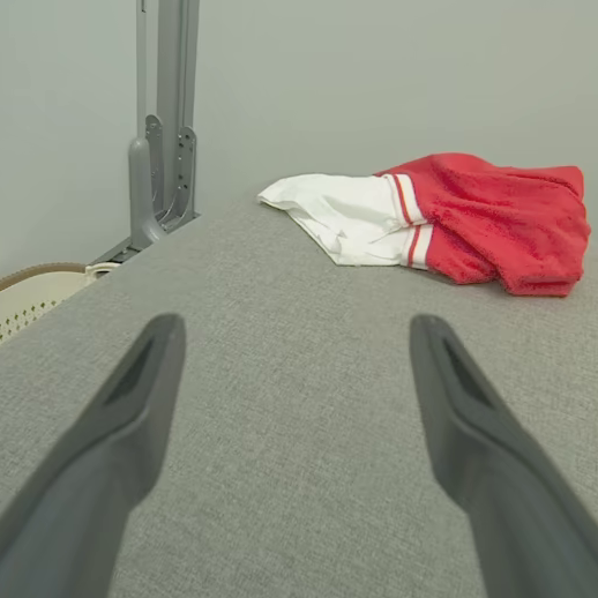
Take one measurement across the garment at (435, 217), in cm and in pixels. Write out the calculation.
Actual span ~ 25.1 cm
Edge pixels: (259, 198), (588, 235)
Span in pixels = sqrt((588 - 259)**2 + (235 - 198)**2) = 331 px
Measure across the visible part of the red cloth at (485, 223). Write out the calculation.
Actual span ~ 11.2 cm
Edge pixels: (423, 216), (588, 235)
Span in pixels = sqrt((588 - 423)**2 + (235 - 216)**2) = 166 px
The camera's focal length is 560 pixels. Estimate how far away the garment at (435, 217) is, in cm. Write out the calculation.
Distance from the camera = focal length * actual span / span in pixels = 560 * 25.1 / 331 = 42.5 cm
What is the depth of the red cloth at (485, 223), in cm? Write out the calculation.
Distance from the camera = focal length * actual span / span in pixels = 560 * 11.2 / 166 = 37.8 cm
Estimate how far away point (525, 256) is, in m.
0.374
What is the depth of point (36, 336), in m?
0.315
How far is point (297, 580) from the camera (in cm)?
21.7
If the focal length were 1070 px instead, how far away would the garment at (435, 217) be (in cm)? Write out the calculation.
Distance from the camera = focal length * actual span / span in pixels = 1070 * 25.1 / 331 = 81.1 cm
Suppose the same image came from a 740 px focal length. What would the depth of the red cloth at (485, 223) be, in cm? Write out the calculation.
Distance from the camera = focal length * actual span / span in pixels = 740 * 11.2 / 166 = 49.9 cm
